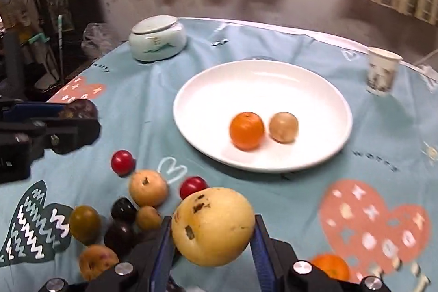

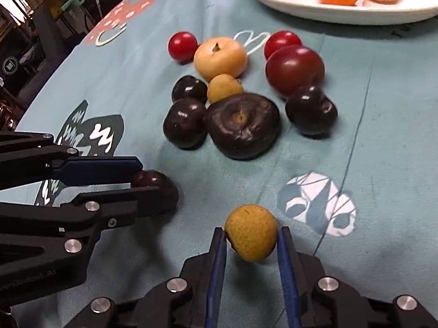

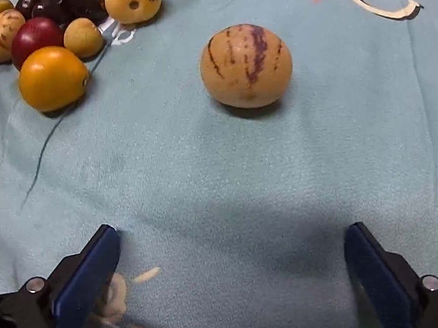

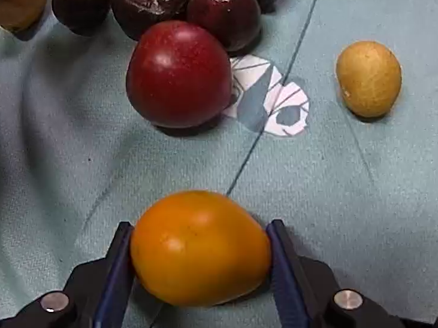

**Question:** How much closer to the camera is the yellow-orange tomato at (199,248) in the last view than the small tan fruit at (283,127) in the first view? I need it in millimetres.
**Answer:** 194 mm.

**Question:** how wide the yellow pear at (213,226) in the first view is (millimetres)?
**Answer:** ~37 mm.

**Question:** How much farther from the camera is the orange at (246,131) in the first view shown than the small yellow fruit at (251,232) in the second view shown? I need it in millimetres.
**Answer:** 170 mm.

